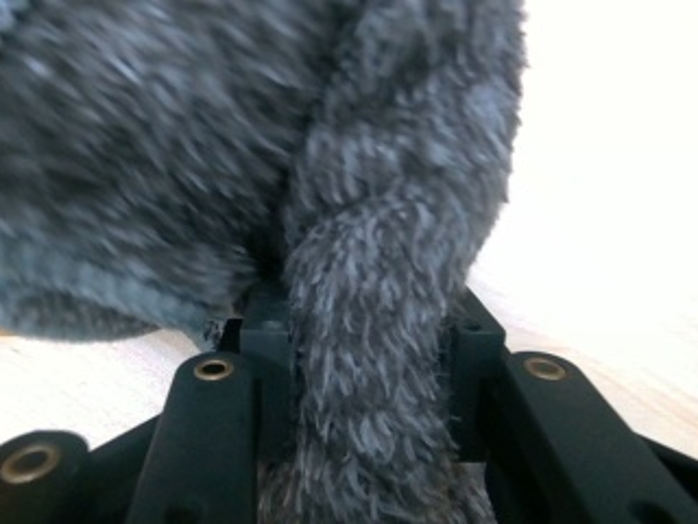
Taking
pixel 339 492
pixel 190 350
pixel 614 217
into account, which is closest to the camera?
pixel 339 492

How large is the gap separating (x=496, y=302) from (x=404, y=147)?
7.7cm

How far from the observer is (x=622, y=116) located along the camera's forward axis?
0.158 metres

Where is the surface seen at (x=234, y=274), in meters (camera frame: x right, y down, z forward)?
(-0.022, 0.002, 0.089)

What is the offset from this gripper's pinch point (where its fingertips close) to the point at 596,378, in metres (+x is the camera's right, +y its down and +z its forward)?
(0.071, 0.025, 0.027)

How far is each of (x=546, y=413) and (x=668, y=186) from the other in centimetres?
12.4

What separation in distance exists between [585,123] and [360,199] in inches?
4.35

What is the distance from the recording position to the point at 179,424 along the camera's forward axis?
0.196 ft

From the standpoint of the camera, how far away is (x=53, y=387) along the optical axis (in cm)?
12.0

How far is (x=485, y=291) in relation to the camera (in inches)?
5.52

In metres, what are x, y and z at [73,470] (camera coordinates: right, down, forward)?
(-0.033, 0.025, 0.054)

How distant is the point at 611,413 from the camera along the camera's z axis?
0.065m

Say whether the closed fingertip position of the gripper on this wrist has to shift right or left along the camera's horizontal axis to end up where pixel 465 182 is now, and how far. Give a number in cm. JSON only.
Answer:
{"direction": "right", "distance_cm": 1.9}

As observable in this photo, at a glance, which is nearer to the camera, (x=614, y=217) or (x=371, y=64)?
(x=371, y=64)

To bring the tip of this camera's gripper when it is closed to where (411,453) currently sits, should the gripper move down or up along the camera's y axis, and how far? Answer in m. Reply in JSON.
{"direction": "down", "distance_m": 0.021}

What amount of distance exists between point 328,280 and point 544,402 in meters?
0.036

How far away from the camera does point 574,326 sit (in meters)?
0.142

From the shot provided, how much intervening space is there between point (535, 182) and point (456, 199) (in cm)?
8.4

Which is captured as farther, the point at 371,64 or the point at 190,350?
the point at 190,350

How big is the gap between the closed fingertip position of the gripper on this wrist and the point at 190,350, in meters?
0.044

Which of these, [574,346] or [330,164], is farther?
[574,346]

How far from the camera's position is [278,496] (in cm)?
7.6

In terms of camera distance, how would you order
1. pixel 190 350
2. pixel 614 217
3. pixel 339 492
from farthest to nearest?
pixel 614 217
pixel 190 350
pixel 339 492

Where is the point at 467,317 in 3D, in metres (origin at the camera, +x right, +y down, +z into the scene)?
(0.020, 0.009, 0.083)

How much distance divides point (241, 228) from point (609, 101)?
0.436 ft

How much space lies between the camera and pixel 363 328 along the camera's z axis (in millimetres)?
76

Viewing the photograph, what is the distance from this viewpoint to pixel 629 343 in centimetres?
14.3
